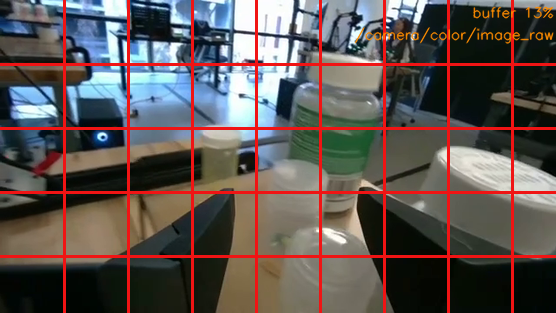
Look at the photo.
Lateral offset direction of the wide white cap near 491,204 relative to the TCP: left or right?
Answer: right
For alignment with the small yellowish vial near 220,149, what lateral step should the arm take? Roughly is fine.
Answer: left: 2 inches
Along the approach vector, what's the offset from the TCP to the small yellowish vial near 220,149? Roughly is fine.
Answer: 3 inches
